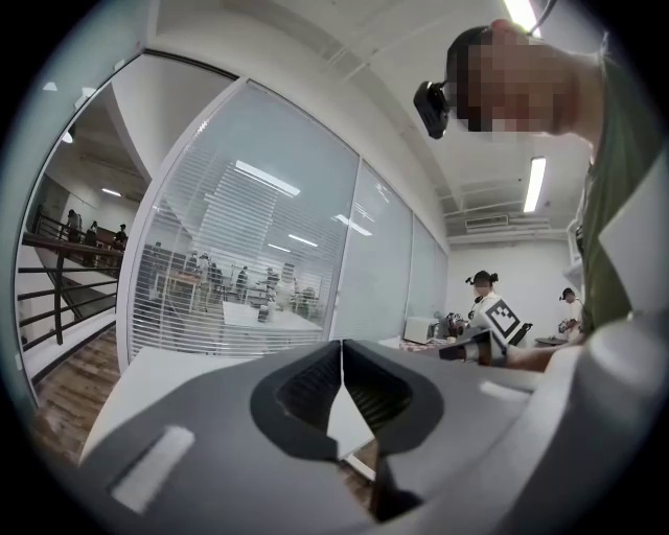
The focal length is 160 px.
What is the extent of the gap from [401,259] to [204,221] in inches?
63.20

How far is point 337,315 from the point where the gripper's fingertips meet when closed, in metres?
0.915

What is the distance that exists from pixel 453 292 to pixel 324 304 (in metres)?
3.145

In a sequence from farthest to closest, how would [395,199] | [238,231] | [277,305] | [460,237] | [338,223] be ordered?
[460,237] → [395,199] → [338,223] → [277,305] → [238,231]

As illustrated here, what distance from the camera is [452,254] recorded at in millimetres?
3017

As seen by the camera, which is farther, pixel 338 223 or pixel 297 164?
pixel 338 223

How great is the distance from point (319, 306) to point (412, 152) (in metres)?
2.558

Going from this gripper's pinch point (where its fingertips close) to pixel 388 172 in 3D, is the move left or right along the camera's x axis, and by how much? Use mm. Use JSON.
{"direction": "right", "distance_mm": 535}

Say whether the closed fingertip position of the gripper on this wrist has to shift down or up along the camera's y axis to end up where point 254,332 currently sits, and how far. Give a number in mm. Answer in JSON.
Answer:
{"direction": "down", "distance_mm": 276}

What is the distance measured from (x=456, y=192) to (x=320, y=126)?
8.674 ft

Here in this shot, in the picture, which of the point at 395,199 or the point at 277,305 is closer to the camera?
the point at 277,305

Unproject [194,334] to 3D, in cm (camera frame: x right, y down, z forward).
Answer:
(-59.4, 29.9, 50.4)

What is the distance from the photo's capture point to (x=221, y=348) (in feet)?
1.867

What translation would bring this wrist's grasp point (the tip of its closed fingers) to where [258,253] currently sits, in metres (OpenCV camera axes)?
(-0.375, -0.108, 0.603)

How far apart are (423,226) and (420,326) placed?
1.371 meters

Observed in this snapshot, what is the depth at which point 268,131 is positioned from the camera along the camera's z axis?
69.9cm

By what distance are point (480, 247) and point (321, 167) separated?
3.538 meters

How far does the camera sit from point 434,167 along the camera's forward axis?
2.048 metres

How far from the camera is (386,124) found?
1.504m

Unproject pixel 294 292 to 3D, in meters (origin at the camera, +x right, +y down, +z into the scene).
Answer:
(-0.218, 0.147, 0.820)

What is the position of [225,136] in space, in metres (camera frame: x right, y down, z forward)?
(-0.547, -0.641, 0.557)

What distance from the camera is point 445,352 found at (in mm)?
170

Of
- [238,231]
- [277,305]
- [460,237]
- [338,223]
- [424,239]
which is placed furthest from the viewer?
[460,237]

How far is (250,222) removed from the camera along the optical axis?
2.238 feet

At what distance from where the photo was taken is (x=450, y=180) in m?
2.075

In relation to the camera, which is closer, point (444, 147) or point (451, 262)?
point (444, 147)

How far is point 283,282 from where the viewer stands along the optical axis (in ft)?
2.583
